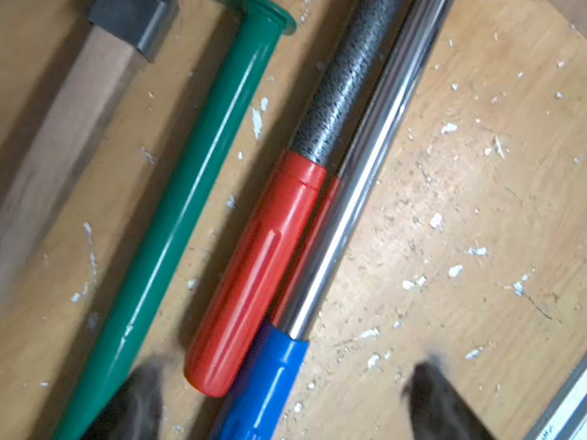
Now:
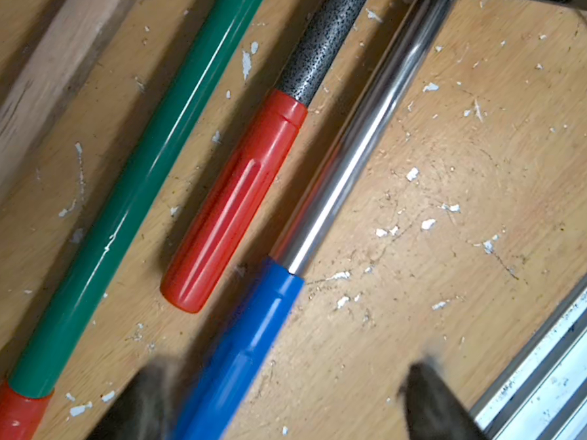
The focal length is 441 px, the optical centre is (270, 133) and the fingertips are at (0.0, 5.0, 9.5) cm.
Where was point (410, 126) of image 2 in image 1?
[430, 171]
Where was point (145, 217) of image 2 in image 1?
[163, 297]
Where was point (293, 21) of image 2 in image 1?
[304, 74]
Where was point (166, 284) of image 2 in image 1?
[191, 367]
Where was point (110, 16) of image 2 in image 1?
[112, 92]
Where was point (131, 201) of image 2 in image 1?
[147, 284]
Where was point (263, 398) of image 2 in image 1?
out of view
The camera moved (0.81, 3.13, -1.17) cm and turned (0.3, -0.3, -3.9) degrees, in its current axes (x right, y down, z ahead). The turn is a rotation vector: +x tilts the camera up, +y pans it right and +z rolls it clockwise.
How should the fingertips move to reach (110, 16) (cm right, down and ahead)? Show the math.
In image 1: (112, 92)
Lens distortion: small, but non-square pixels can throw off triangulation
Depth by eye ≈ 21.1 cm
Right of the camera ≈ -7.7 cm
Down from the camera ≈ -5.3 cm
From the fingertips = (right, down, depth) - fingertips = (-7.7, -5.3, 21.1) - (0.0, 5.0, 9.5) = (-7.7, -10.3, 11.6) cm
Would closing now pinch that exact spot? no
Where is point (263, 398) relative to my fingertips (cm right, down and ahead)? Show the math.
In image 1: out of view, so can't triangulate
Depth by eye ≈ 24.6 cm
Right of the camera ≈ -0.4 cm
Down from the camera ≈ 13.8 cm
From the fingertips = (right, down, depth) - fingertips = (-0.4, 13.8, 24.6) - (0.0, 5.0, 9.5) = (-0.4, 8.8, 15.1) cm
Would closing now pinch that exact spot? no
